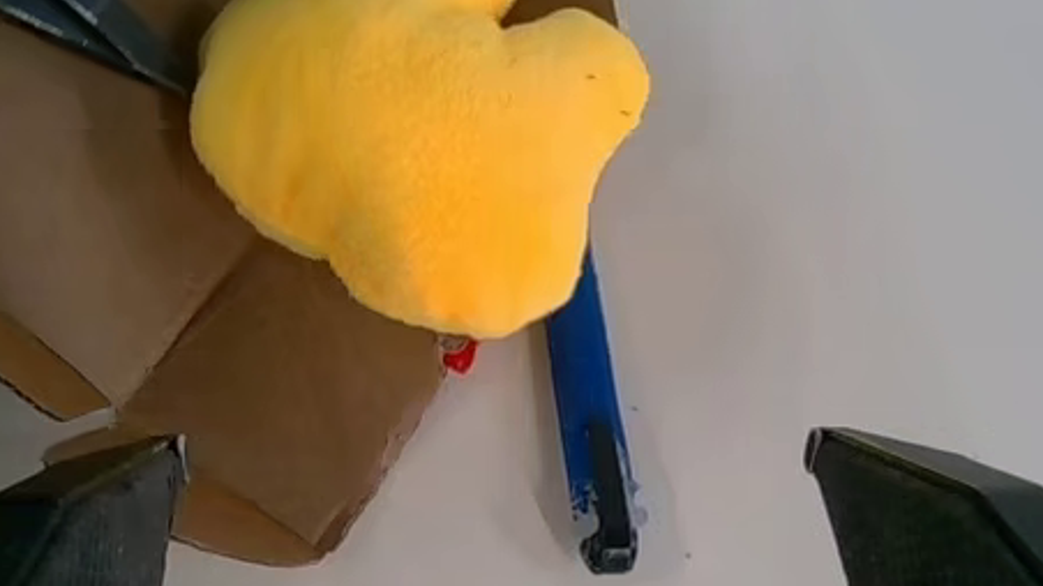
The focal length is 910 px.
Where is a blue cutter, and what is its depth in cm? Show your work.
Pixel: (587, 400)
Edge pixels: (557, 421), (618, 410)
Apparent size = sqrt((618 - 557)**2 + (421 - 410)**2) = 62 px
Physical size ~ 1.5 cm
Distance = focal length * physical size / apparent size = 910 * 1.5 / 62 = 22.0 cm
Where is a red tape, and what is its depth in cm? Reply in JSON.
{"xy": [460, 356], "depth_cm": 21.9}
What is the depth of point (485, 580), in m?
0.209
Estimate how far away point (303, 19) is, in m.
0.166
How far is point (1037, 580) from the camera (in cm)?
6.7
